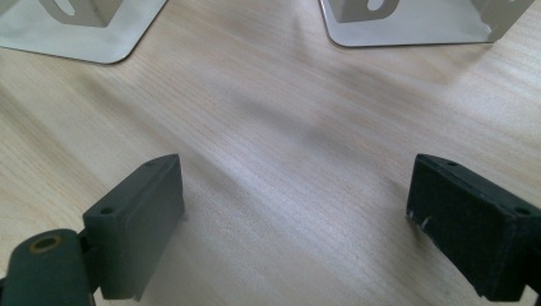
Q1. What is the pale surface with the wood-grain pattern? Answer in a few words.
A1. a wood-grain tabletop

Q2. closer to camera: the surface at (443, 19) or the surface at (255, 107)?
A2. the surface at (255, 107)

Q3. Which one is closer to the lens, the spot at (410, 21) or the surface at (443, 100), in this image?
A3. the surface at (443, 100)

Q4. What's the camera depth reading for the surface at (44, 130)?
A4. approximately 120 mm

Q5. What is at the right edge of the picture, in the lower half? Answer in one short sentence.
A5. It is a black finger of the gripper.

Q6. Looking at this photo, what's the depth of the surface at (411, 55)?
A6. approximately 139 mm

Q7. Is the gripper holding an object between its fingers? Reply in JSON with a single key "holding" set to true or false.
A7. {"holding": false}

